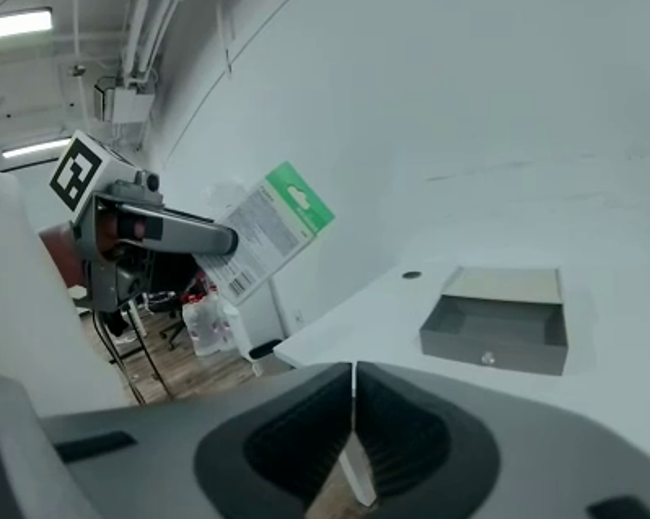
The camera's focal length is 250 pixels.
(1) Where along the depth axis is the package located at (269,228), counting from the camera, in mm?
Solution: Roughly 212 mm from the viewpoint.
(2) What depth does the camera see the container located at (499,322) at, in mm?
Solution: It's about 369 mm away.
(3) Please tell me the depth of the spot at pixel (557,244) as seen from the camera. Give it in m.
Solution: Close to 0.487 m.
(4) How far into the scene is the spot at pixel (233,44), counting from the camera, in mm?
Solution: The depth is 1142 mm.
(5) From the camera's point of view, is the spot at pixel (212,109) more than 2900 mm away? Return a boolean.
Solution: False
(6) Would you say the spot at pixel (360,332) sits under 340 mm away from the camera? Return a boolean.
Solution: False
